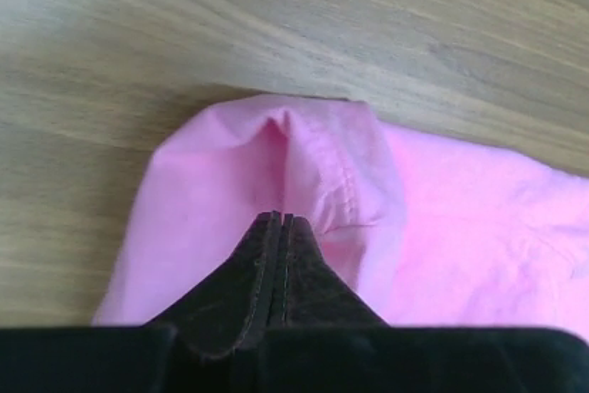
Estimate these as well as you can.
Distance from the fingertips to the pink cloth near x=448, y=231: 12.7 cm.
